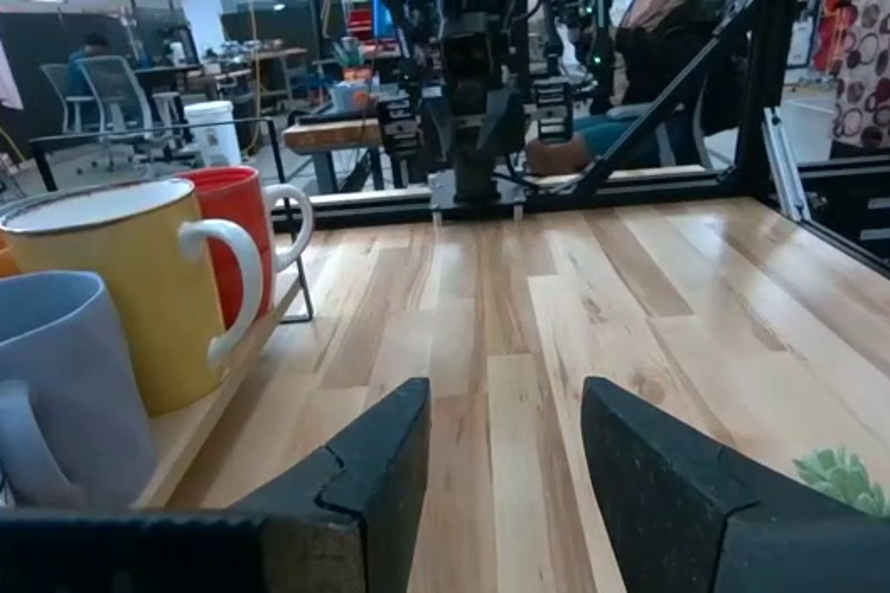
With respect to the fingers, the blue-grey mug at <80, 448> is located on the left.
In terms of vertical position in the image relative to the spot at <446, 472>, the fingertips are further up.
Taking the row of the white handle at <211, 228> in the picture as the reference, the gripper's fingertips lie below it.
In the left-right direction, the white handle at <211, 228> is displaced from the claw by 142 millimeters to the left.
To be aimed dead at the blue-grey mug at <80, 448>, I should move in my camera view down.
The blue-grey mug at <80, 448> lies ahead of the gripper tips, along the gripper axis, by 94 millimeters.
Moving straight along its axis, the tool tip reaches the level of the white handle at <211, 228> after 183 millimeters.
